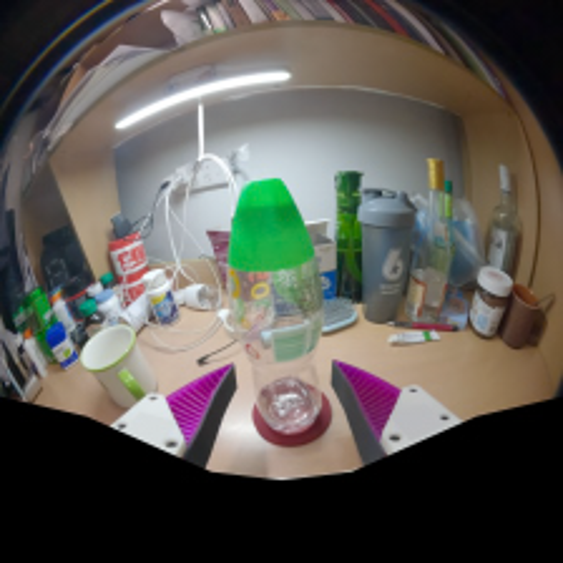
### Between the surface at column 433, row 290 and the surface at column 441, row 418, how far is it?
About 0.298 m

### What's the camera's distance to the surface at column 267, row 224?
About 0.116 m

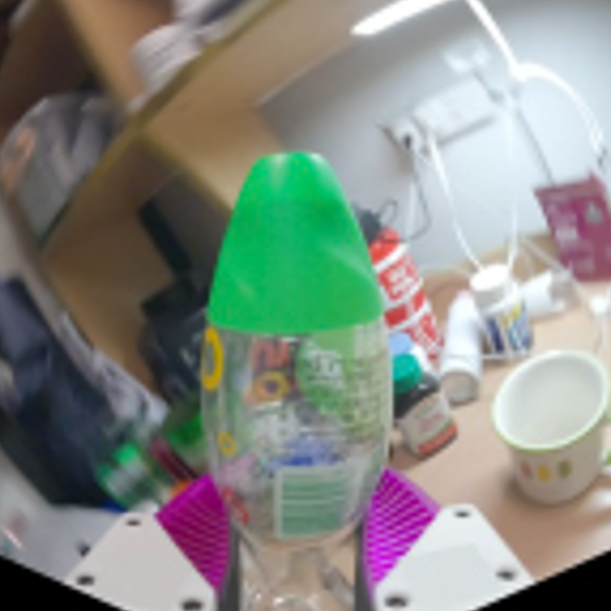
### Between the surface at column 87, row 143 and the surface at column 173, row 249, how far is it?
About 0.426 m

### What's the camera's distance to the surface at column 32, row 331?
About 0.404 m

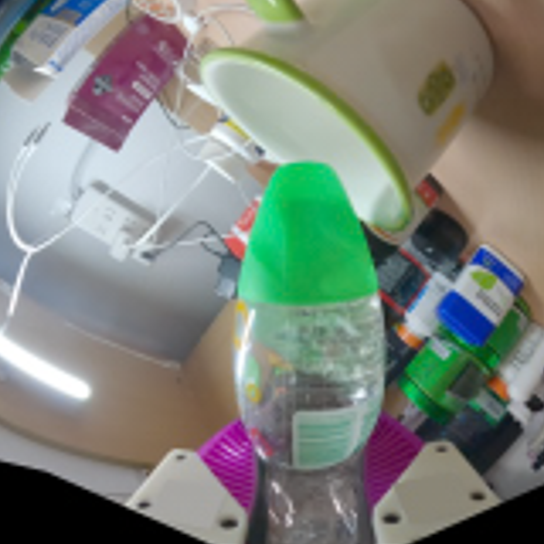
### Between the surface at column 124, row 93 and the surface at column 222, row 185, how far is it?
About 0.322 m

### What's the camera's distance to the surface at column 515, row 76?
About 0.072 m

